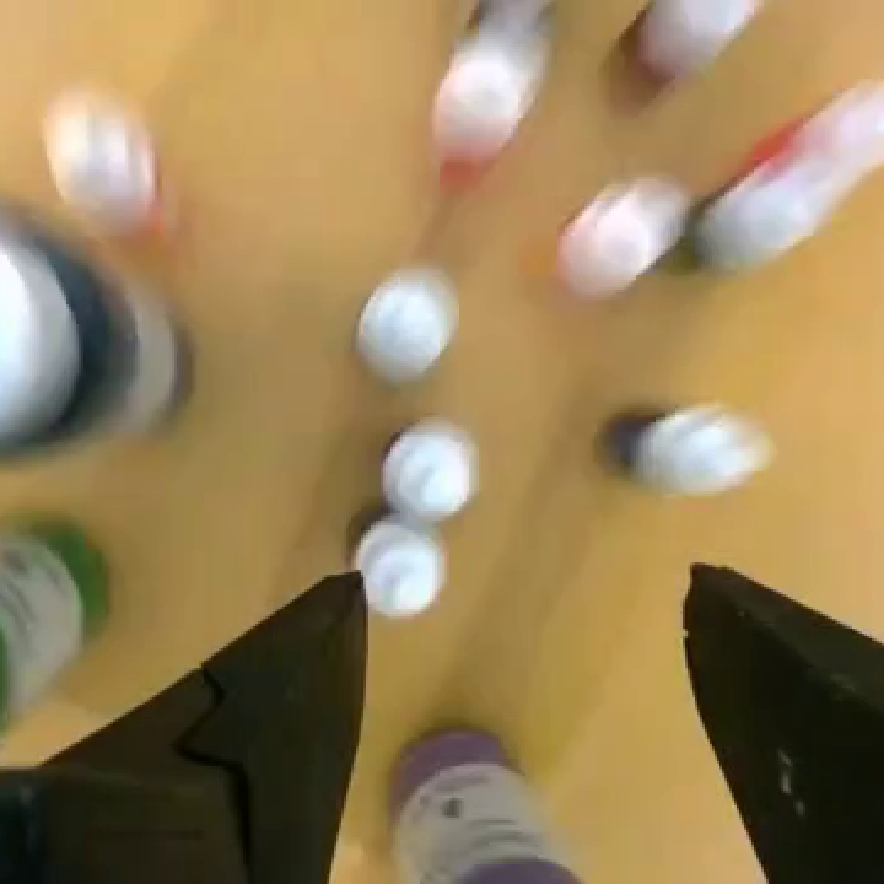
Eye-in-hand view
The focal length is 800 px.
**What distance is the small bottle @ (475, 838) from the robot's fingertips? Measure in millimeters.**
69mm

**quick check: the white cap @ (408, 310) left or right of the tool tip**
Left

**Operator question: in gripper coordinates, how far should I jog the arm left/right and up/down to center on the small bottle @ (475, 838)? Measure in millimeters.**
5mm to the left; 66mm down

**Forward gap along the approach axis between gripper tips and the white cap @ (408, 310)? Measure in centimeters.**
4.8cm

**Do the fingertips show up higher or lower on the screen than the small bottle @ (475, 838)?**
Higher

